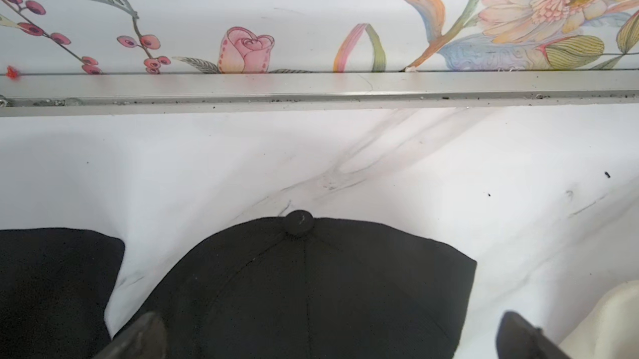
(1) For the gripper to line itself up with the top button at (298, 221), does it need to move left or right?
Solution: left
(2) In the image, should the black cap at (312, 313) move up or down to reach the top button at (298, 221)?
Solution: up
